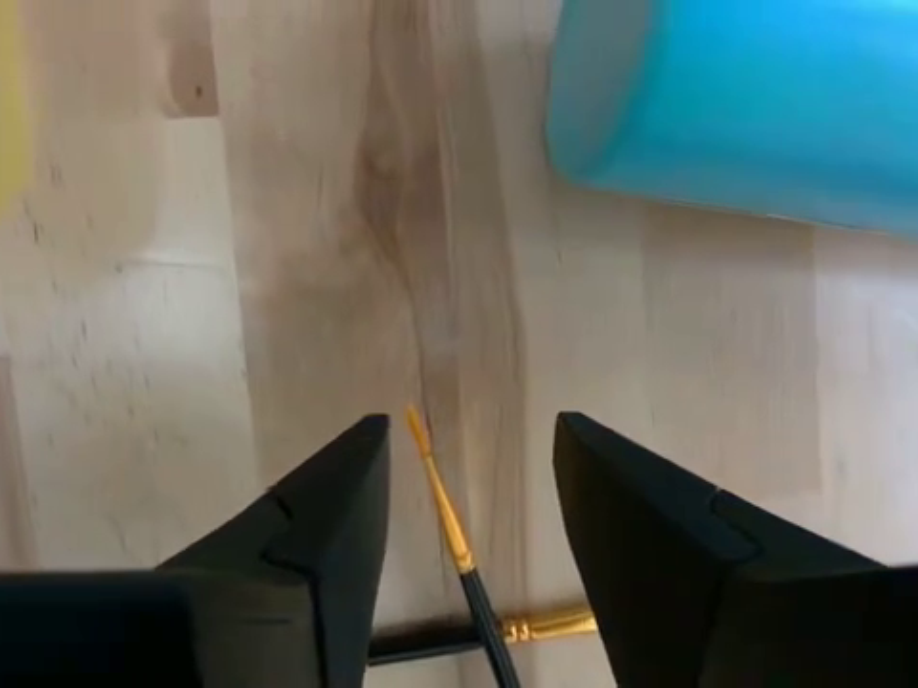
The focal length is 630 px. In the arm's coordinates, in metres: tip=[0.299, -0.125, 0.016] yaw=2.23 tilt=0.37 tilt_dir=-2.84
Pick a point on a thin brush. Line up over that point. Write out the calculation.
Thin brush: at (444, 501)
Where the gripper would land: (459, 423)
Gap right in the image ≈ -0.003 m
Gap up in the image ≈ -0.018 m
Image right, in the arm's axes = (cos(yaw), sin(yaw)) = (cos(2.23), sin(2.23)) = (-0.612, 0.790)
Image up, in the arm's axes = (-sin(yaw), cos(yaw)) = (-0.790, -0.612)
Move = gap right · image right + gap up · image up = -0.003 · (-0.612, 0.790) + (-0.018) · (-0.790, -0.612) = (0.016, 0.009) m
New position = tip + move = (0.299, -0.125) + (0.016, 0.009) = (0.315, -0.116) m
Distance to move = √(0.016² + 0.009²) = 0.018 m
Lined up to begin with (within 0.02 m)? 0.018 < 0.02, so yes
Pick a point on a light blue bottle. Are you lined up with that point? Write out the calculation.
Light blue bottle: at (794, 106)
Where the gripper would land: (459, 423)
Gap right in the image ≈ 0.042 m
Gap up in the image ≈ 0.054 m
Image right, in the arm's axes = (cos(yaw), sin(yaw)) = (cos(2.23), sin(2.23)) = (-0.612, 0.790)
Image up, in the arm's axes = (-sin(yaw), cos(yaw)) = (-0.790, -0.612)
Move = gap right · image right + gap up · image up = 0.042 · (-0.612, 0.790) + 0.054 · (-0.790, -0.612) = (-0.068, 0.000) m
New position = tip + move = (0.299, -0.125) + (-0.068, 0.000) = (0.231, -0.125) m
Distance to move = √((-0.068)² + 0.000²) = 0.068 m
Lined up (within 0.02 m)? 0.068 ≥ 0.02, so no
